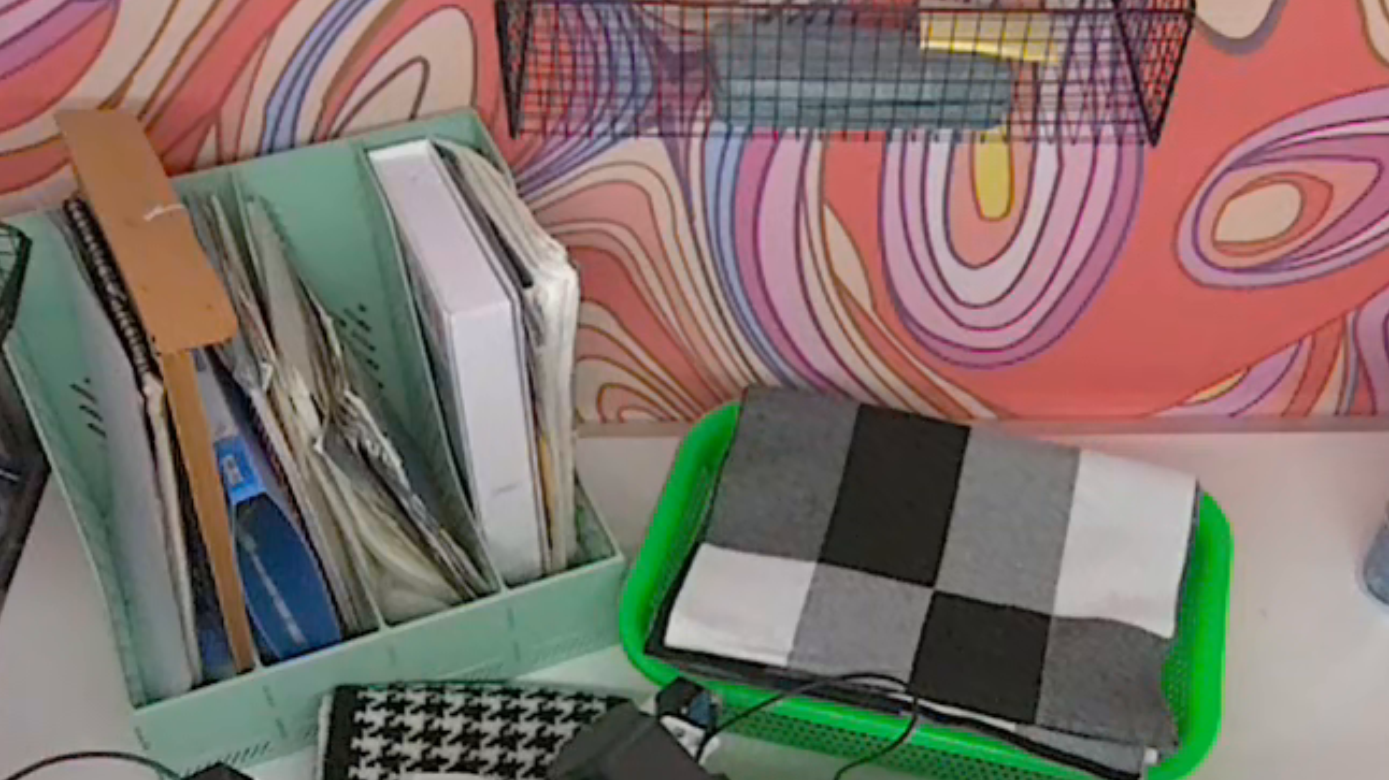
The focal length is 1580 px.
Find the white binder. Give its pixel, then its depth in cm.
(398, 559), 105.5 cm
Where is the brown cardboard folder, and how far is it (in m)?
(190, 319), 0.812 m
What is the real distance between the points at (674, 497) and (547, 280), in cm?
18.1
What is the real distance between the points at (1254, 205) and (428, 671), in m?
0.661
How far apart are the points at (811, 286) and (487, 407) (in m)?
0.307
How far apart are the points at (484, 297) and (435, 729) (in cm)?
26.9
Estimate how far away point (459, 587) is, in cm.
104.4
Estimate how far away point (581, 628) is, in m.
1.032
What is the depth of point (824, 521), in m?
1.021
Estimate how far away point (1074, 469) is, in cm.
102.2
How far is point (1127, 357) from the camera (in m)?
1.226
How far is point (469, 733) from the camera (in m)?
0.986
